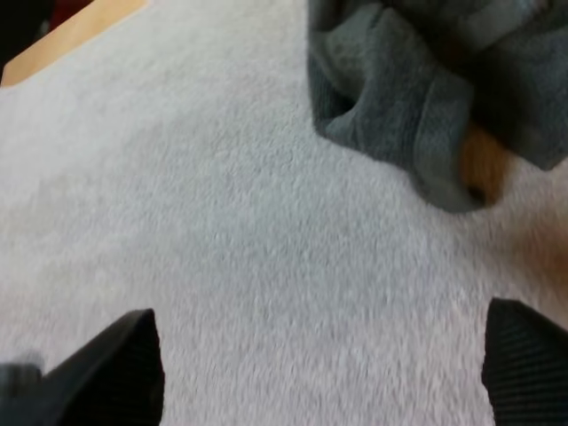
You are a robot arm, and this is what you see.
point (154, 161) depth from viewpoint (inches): 17.7
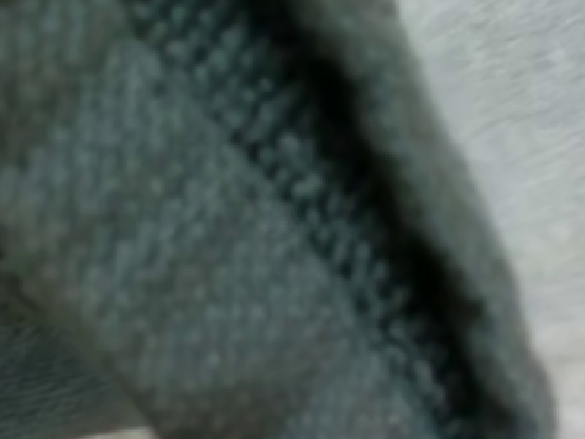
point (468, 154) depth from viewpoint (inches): 10.3
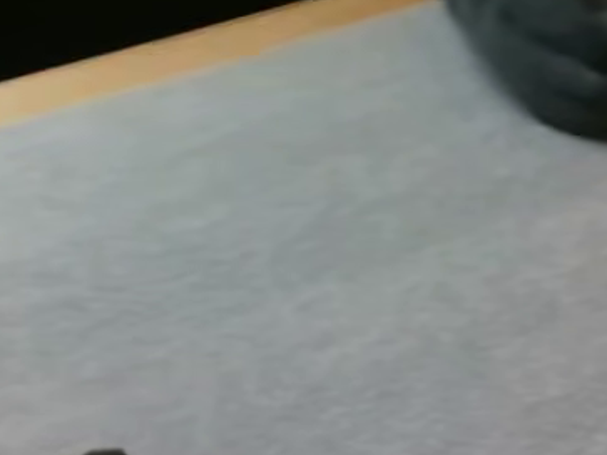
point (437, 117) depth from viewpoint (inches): 25.3
